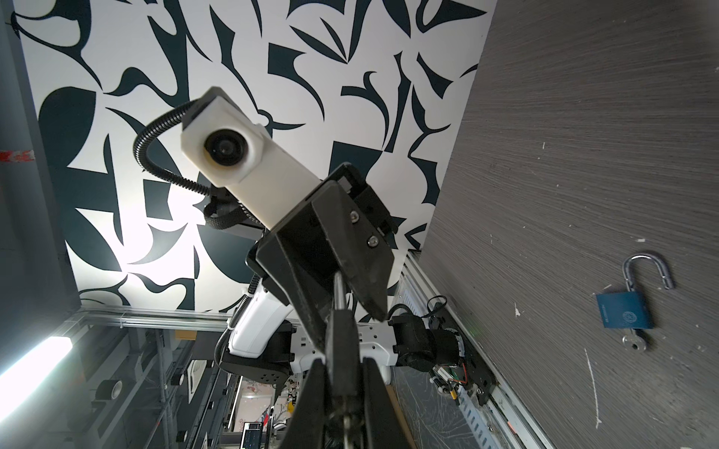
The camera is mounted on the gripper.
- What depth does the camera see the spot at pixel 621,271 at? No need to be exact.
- 28 cm.
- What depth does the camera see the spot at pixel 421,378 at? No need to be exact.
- 63 cm.
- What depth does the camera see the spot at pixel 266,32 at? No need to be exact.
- 55 cm.
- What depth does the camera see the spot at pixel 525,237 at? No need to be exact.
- 40 cm.
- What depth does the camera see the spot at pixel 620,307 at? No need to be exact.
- 27 cm.
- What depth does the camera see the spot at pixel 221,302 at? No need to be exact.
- 76 cm.
